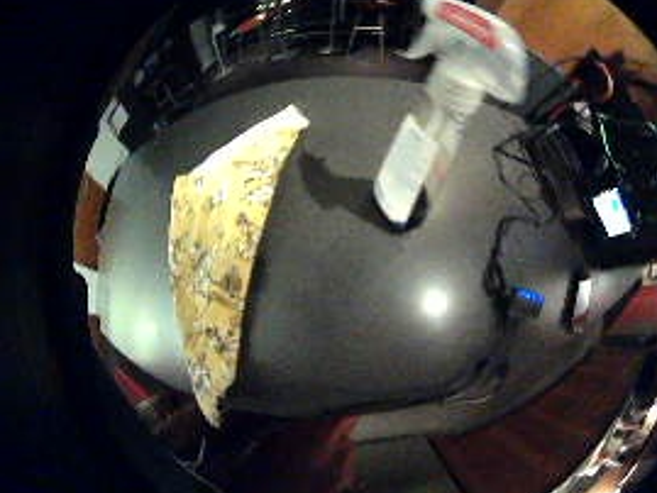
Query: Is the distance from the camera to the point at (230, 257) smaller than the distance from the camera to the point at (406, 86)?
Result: Yes
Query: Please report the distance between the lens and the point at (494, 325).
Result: 18.2cm
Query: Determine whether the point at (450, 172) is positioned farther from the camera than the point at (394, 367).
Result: Yes
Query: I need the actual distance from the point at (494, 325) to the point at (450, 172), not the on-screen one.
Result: 25.1cm
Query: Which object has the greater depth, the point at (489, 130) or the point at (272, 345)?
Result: The point at (489, 130)
